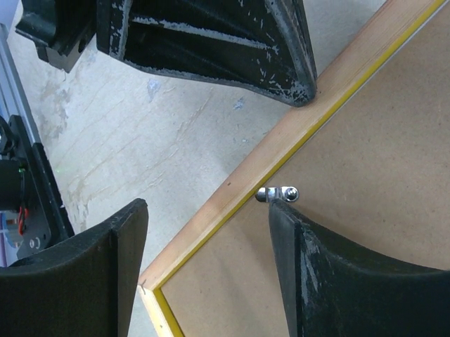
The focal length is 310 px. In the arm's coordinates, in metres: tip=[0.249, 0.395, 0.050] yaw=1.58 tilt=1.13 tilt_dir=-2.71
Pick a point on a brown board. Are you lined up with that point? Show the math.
Brown board: at (395, 173)
Spot straight below the gripper: (235, 203)
Gap right in the picture ≈ 0.075 m
Gap up in the picture ≈ 0.013 m
Picture right, in the arm's axes = (cos(yaw), sin(yaw)) = (cos(1.58), sin(1.58)) = (-0.009, 1.000)
Picture up, in the arm's axes = (-sin(yaw), cos(yaw)) = (-1.000, -0.009)
Move = gap right × picture right + gap up × picture up = 0.075 × (-0.009, 1.000) + 0.013 × (-1.000, -0.009) = (-0.014, 0.075) m
Goal = tip + move = (0.249, 0.395) + (-0.014, 0.075) = (0.235, 0.470) m
Length of the move = √((-0.014)² + 0.075²) = 0.076 m
Lined up (within 0.02 m)? 0.076 ≥ 0.02, so no
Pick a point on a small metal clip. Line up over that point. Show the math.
Small metal clip: at (285, 193)
Spot straight below the gripper: (235, 203)
Gap right in the picture ≈ 0.028 m
Gap up in the picture ≈ 0.006 m
Picture right, in the arm's axes = (cos(yaw), sin(yaw)) = (cos(1.58), sin(1.58)) = (-0.009, 1.000)
Picture up, in the arm's axes = (-sin(yaw), cos(yaw)) = (-1.000, -0.009)
Move = gap right × picture right + gap up × picture up = 0.028 × (-0.009, 1.000) + 0.006 × (-1.000, -0.009) = (-0.006, 0.028) m
Goal = tip + move = (0.249, 0.395) + (-0.006, 0.028) = (0.243, 0.423) m
Length of the move = √((-0.006)² + 0.028²) = 0.029 m
Lined up before moving (within 0.02 m)? 0.029 ≥ 0.02, so no
